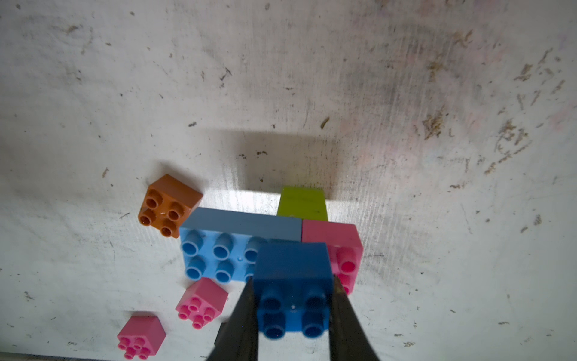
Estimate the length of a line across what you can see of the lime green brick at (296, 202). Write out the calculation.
Actual span: about 3.2 cm
Opposite edges: (279, 201), (325, 205)
Span in the image = sqrt((325 - 279)^2 + (205 - 201)^2) = 46 px
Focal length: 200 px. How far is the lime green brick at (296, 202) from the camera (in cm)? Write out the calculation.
Distance = focal length * actual span / span in the image = 200 * 3.2 / 46 = 13.9 cm
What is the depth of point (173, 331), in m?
0.223
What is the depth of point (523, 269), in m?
0.179
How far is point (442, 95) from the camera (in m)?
0.131
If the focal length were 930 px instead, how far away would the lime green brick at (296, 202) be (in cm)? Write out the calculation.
Distance = focal length * actual span / span in the image = 930 * 3.2 / 46 = 64.7 cm
